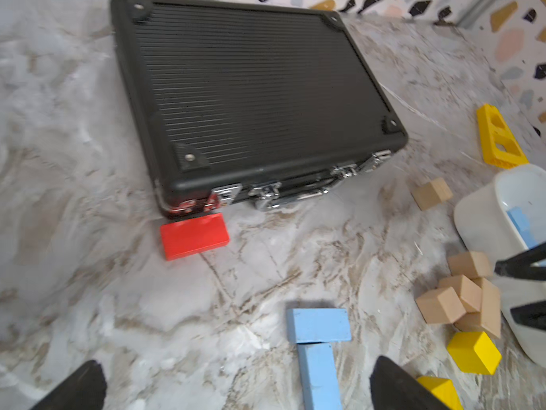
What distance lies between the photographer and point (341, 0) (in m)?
0.55

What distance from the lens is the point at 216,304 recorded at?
0.778 ft

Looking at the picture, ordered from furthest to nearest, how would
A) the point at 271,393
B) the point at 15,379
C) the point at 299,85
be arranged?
1. the point at 299,85
2. the point at 271,393
3. the point at 15,379

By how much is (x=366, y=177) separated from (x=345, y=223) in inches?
3.22

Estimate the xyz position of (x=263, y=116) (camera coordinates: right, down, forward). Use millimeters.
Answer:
(-11, -78, 263)

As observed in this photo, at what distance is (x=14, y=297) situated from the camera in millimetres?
174

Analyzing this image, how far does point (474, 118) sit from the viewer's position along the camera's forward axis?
57.4cm

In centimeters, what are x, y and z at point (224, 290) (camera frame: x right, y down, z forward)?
(-4.7, 7.6, 24.5)

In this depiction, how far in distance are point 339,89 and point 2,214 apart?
35.0 centimetres

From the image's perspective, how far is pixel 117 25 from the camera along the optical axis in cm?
23.8

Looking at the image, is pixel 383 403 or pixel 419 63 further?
pixel 419 63

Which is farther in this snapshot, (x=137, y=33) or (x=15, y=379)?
(x=137, y=33)

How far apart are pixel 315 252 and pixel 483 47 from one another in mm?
753

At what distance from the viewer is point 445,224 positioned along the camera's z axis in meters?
0.41

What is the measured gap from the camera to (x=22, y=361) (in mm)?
163

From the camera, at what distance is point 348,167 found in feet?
1.03

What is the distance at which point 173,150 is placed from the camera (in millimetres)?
207

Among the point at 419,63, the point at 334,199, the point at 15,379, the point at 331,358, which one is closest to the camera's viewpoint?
the point at 15,379

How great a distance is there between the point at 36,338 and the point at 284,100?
0.29 m

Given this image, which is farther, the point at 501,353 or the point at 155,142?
the point at 501,353

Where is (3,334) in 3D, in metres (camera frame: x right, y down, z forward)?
(-0.194, 0.087, 0.164)

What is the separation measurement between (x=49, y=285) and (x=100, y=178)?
3.77 inches

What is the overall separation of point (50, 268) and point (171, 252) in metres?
0.10
